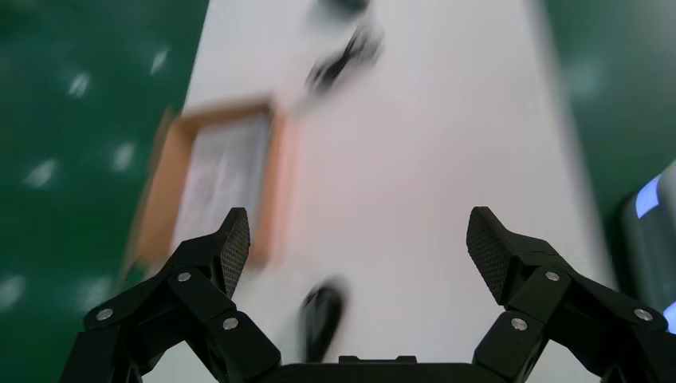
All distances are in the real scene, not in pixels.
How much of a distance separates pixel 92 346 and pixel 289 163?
41.3cm

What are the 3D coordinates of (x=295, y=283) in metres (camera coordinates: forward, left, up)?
(0.431, 0.054, -0.109)

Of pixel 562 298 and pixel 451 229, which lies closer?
pixel 562 298

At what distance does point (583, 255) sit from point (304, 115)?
376mm

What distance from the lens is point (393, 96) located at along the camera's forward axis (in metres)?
0.463

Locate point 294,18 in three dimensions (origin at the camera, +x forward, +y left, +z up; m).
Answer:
(0.566, 0.073, 0.290)

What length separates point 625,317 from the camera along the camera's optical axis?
0.089 meters

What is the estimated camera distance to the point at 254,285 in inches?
17.70

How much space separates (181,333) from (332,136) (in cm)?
39.1

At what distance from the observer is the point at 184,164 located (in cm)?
53.1

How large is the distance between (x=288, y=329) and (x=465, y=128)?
323 mm

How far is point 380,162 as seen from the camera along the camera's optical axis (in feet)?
1.446

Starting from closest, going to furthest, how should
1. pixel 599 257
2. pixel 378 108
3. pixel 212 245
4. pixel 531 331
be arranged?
pixel 531 331
pixel 212 245
pixel 599 257
pixel 378 108

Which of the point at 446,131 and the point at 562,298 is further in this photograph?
the point at 446,131

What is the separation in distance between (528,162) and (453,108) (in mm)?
109

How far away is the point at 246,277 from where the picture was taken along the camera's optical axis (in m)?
0.457

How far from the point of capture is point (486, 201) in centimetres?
38.5

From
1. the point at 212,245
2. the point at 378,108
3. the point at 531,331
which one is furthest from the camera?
the point at 378,108

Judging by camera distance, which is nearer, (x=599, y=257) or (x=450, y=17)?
(x=599, y=257)

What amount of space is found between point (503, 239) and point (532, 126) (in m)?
0.323

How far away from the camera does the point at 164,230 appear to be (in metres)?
0.493

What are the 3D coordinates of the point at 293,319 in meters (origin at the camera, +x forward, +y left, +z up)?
(0.419, 0.054, -0.150)

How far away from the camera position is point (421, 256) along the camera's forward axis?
39.1 cm
